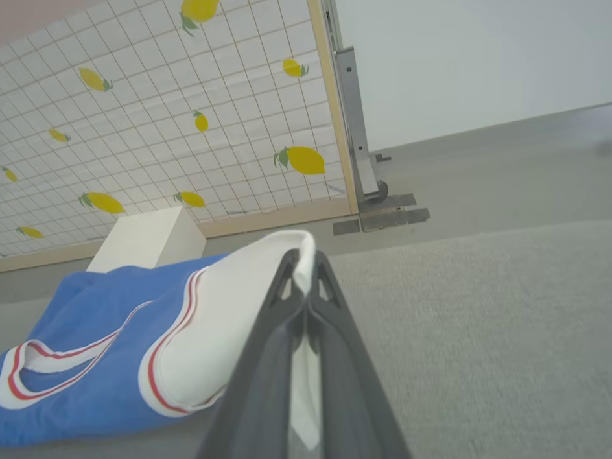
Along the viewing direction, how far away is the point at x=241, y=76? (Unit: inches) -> 25
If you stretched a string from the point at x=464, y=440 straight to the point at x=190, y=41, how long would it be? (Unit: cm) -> 71
